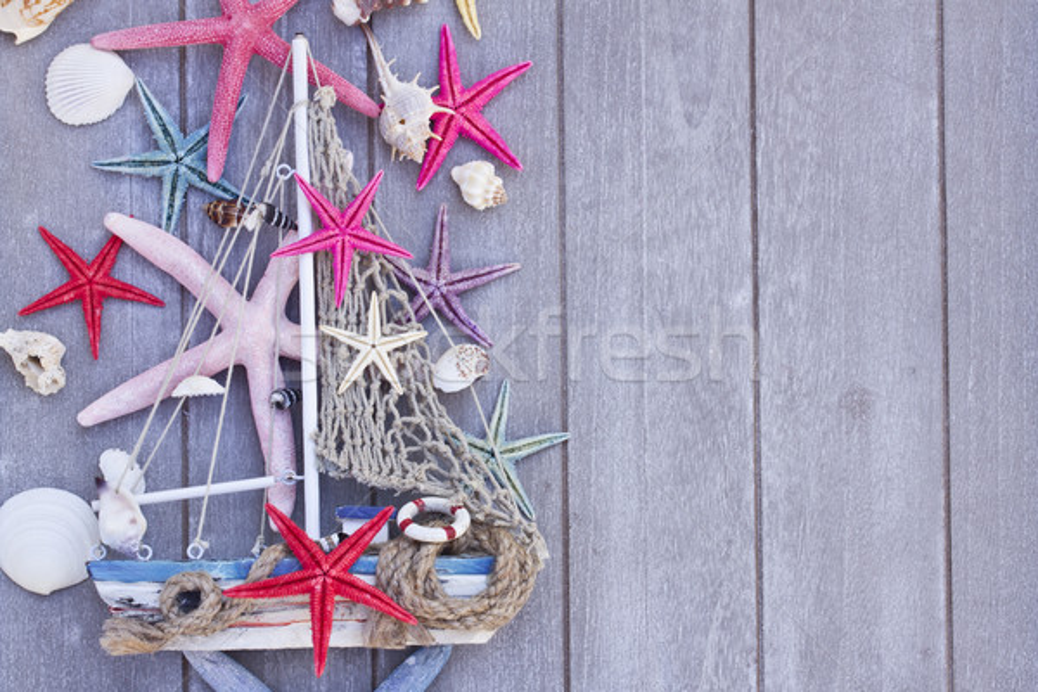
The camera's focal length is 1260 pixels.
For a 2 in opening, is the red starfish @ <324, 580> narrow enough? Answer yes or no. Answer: No.
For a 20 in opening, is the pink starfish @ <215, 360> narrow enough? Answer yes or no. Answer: Yes.
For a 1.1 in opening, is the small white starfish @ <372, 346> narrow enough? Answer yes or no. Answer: No.
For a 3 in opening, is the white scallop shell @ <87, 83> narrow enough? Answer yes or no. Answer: Yes.
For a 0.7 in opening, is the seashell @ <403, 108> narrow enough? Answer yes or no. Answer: No.
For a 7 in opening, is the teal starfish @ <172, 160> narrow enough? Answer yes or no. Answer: Yes.
